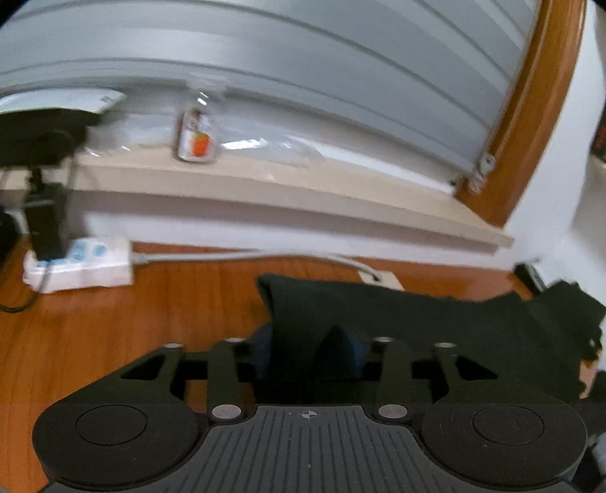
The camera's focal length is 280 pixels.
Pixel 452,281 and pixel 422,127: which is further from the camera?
Pixel 452,281.
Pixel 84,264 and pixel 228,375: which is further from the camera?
Pixel 84,264.
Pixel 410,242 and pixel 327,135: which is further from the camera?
Pixel 410,242.
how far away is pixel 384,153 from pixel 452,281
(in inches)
~10.4 inches.
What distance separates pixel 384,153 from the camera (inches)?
~16.7 inches.
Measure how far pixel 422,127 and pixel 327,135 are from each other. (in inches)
~6.2 inches.
